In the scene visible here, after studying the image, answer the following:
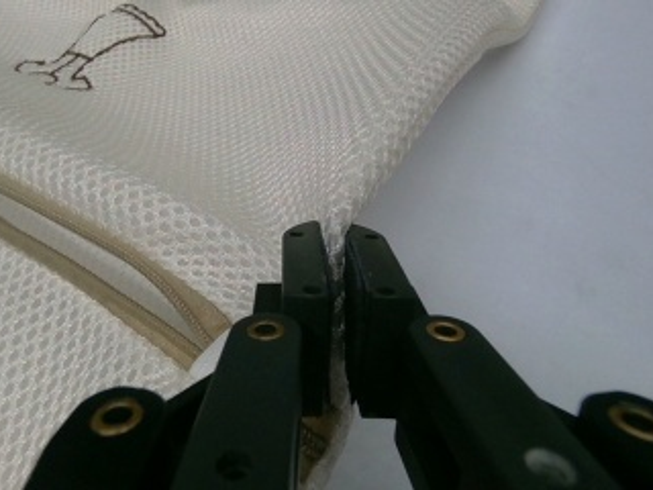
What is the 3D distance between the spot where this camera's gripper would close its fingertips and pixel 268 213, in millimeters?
62

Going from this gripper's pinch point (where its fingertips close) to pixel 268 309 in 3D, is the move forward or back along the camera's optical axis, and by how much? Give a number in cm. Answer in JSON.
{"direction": "back", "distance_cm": 2.5}

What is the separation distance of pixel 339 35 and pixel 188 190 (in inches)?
4.50

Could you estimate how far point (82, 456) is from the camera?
0.048m

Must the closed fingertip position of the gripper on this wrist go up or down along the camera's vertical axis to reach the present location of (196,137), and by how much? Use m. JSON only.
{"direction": "up", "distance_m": 0.055}

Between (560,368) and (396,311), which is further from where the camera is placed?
(560,368)

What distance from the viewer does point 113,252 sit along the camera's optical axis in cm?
14.4

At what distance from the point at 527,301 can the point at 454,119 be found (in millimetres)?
93

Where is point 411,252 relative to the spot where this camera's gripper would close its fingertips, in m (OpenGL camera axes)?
(0.032, 0.004, -0.059)

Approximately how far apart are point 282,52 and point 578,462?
0.222 metres

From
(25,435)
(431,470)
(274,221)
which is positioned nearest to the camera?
(431,470)

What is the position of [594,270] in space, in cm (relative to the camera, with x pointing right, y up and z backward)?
(9.7, -0.9, -16.8)

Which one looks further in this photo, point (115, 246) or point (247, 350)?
point (115, 246)

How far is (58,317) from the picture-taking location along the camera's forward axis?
136mm

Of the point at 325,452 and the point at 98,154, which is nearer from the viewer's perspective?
the point at 325,452

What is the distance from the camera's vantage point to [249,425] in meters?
0.052

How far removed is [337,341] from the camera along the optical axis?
0.089 meters

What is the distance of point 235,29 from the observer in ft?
0.782

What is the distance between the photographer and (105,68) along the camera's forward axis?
0.225 m

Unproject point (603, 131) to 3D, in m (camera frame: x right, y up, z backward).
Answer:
(0.123, 0.050, -0.206)

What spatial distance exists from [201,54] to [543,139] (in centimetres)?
17.4

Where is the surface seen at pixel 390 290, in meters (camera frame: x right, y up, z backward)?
(0.011, -0.008, -0.079)

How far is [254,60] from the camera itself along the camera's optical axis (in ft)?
0.741

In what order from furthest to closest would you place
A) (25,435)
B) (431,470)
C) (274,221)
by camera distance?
(274,221), (25,435), (431,470)

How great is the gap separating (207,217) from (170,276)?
2.1cm

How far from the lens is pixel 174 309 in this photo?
128 mm

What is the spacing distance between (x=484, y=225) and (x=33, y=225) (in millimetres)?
175
